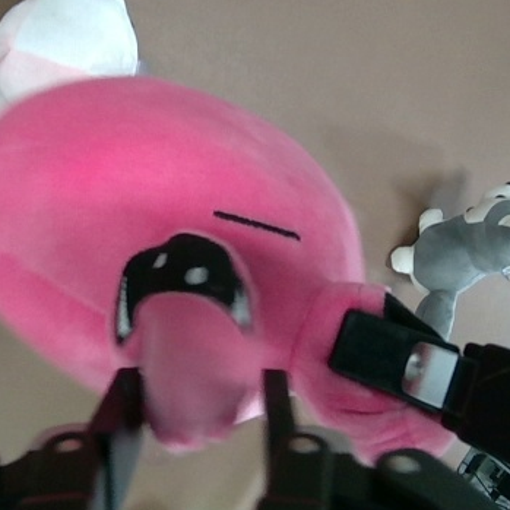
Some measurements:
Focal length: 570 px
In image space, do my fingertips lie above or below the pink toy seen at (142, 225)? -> below
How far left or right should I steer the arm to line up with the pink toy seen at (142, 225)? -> left: 2.4 centimeters
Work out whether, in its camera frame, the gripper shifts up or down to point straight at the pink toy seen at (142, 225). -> up
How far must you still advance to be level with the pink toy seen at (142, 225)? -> roughly 4.8 centimeters
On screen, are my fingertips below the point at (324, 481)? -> no
